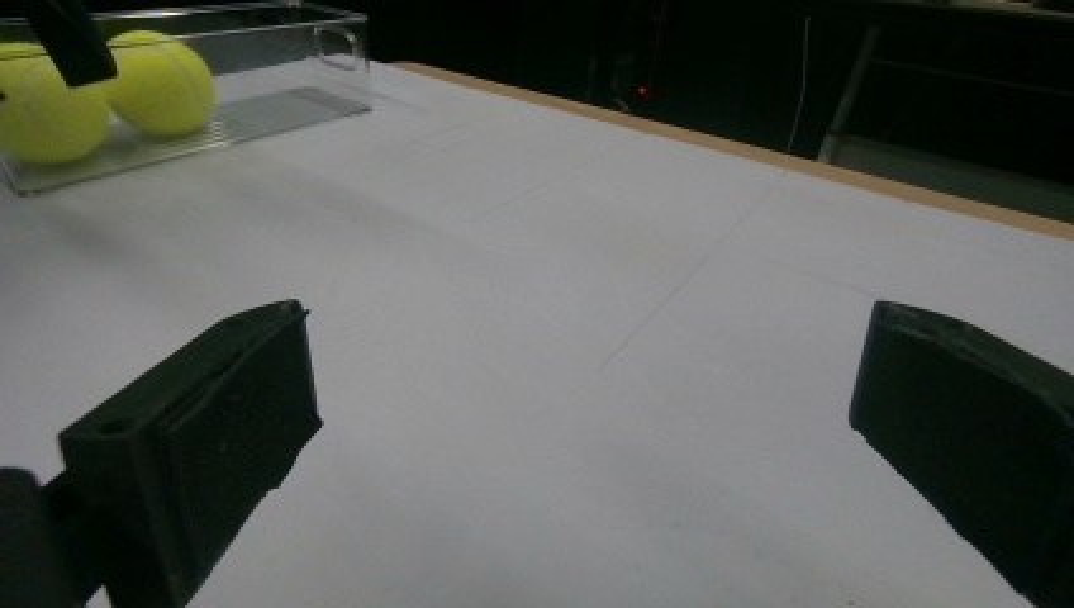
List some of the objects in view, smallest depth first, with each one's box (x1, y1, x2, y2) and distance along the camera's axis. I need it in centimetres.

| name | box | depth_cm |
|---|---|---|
| yellow tennis ball | [0, 43, 109, 162] | 29.5 |
| yellow tennis ball | [104, 30, 215, 137] | 33.2 |
| clear plastic container | [0, 3, 372, 193] | 38.3 |

